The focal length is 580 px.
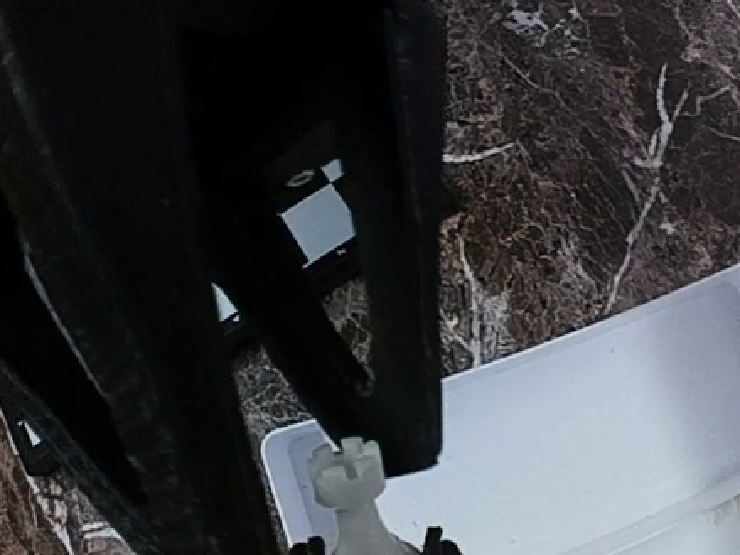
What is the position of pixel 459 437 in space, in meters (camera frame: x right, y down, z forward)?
(0.044, 0.078, 0.273)

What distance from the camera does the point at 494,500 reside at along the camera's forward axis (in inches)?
10.35

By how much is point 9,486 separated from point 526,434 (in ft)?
0.997

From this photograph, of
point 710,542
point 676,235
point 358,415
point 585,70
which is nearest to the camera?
point 358,415

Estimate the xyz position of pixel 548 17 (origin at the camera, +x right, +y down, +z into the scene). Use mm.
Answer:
(116, -169, 338)

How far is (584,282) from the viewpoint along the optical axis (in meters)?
0.289

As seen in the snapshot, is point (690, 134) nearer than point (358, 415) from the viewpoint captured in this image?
No

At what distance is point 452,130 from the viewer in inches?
12.69

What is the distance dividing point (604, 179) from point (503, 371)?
0.404 ft

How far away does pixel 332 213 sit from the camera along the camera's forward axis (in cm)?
29.8

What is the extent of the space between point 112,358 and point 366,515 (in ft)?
0.173

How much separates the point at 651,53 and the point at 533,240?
0.519 feet

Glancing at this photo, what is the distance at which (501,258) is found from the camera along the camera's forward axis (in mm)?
298

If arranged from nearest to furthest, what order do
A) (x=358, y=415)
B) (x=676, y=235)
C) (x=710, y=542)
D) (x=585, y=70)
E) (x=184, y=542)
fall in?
(x=184, y=542) < (x=358, y=415) < (x=710, y=542) < (x=676, y=235) < (x=585, y=70)

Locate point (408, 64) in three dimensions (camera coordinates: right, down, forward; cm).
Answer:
(0.6, -3.2, 8.3)

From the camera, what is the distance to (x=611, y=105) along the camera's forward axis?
1.036 feet

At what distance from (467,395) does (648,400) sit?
94mm

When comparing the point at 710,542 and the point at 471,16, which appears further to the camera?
the point at 471,16

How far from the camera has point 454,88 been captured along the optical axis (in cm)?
33.0

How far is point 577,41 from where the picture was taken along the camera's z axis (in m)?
0.331

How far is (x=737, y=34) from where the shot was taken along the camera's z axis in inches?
12.64

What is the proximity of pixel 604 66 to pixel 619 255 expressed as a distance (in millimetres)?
124

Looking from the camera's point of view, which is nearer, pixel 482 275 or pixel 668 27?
pixel 482 275
